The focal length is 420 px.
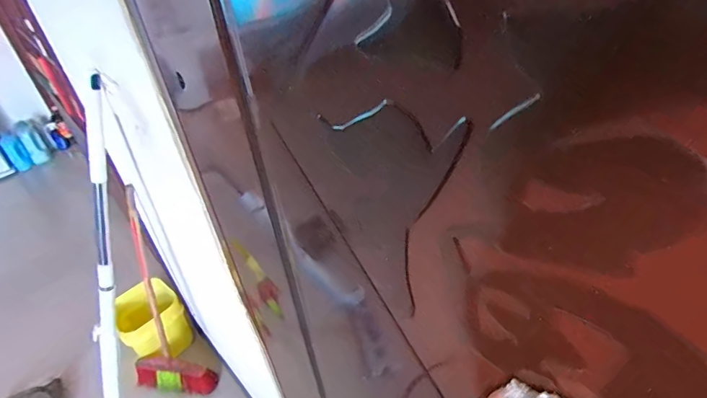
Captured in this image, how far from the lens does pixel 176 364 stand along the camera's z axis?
1.70 meters

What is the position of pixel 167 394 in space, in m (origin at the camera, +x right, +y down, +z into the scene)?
(-0.747, 0.782, 1.669)

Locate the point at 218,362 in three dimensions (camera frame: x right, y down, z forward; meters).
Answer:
(-0.554, 0.673, 1.716)

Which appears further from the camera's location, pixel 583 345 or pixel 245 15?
pixel 245 15

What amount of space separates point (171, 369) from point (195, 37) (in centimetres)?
146.5

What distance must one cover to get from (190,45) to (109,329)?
0.72 m

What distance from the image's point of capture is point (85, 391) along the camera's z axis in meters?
1.70

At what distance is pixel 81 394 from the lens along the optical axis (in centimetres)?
168.2

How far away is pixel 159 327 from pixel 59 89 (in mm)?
1149

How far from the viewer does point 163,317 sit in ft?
5.45

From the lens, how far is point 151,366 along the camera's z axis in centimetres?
166.3

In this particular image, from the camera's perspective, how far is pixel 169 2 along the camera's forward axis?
1.874ft

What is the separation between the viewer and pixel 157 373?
167.2 centimetres

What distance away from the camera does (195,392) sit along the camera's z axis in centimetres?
169.3

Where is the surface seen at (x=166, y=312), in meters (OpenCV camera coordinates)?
(-0.748, 0.454, 1.663)

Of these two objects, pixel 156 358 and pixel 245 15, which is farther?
pixel 156 358

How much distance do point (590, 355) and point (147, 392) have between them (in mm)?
1866

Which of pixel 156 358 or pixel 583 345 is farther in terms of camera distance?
pixel 156 358

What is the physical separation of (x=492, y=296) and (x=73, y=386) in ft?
6.61

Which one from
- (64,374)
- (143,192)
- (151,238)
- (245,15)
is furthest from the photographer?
(64,374)

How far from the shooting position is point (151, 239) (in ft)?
5.06

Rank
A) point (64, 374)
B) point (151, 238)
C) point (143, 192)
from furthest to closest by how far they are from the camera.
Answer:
point (64, 374) → point (151, 238) → point (143, 192)

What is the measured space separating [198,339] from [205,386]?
187mm
